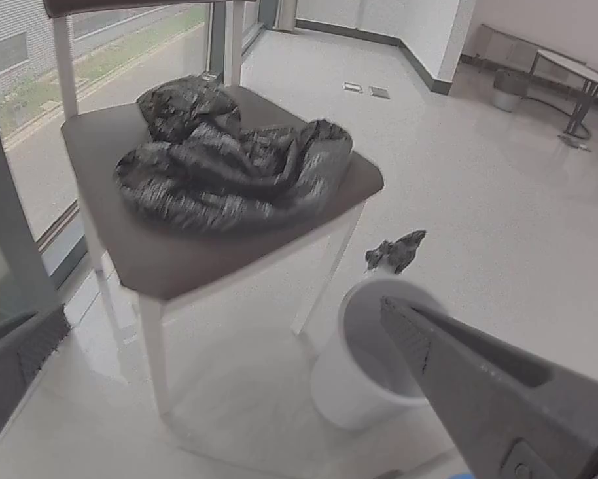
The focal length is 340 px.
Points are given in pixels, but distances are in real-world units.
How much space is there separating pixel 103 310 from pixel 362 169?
24.39 inches

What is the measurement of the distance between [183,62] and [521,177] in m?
1.668

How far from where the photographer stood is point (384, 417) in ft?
1.885

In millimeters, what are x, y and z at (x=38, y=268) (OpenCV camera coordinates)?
(-416, 73, 464)

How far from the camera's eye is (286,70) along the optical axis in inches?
76.57

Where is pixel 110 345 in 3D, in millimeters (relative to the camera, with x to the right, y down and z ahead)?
(-375, 244, 650)

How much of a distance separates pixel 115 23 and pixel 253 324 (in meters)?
0.866

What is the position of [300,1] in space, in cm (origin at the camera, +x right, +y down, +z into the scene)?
(11.6, -215.7, 266.0)

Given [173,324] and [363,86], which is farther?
[363,86]

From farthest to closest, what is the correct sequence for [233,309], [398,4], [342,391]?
[398,4]
[233,309]
[342,391]

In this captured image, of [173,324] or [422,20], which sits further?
[422,20]

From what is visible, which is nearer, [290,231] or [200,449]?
[290,231]

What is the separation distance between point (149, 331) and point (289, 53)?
2355mm

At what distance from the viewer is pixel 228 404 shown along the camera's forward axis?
650 millimetres

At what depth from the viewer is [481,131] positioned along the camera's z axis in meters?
1.815

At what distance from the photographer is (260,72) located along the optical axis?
6.071ft

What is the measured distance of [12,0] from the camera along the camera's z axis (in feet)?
1.132

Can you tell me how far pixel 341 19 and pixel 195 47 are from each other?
205.0 cm

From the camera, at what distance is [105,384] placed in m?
0.596

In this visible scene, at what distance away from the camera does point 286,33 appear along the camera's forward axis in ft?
8.763

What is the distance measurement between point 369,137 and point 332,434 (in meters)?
1.215

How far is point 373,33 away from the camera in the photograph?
284.0 cm

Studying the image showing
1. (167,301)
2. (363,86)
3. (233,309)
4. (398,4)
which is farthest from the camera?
(398,4)
